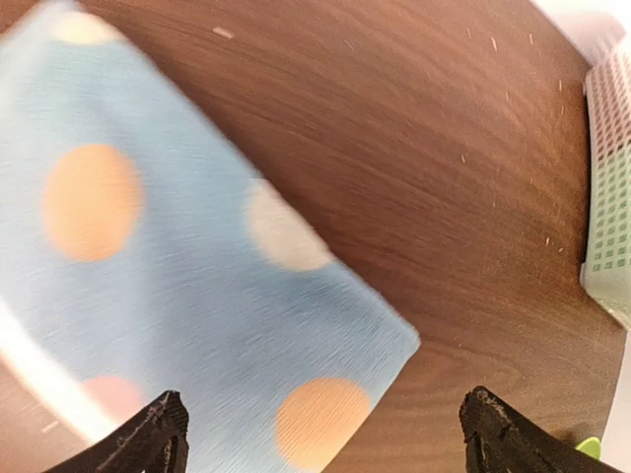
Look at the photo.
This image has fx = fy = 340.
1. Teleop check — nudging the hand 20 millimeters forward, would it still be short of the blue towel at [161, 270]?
Yes.
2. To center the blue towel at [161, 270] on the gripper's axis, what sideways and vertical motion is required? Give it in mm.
Left 62 millimeters, up 28 millimeters.
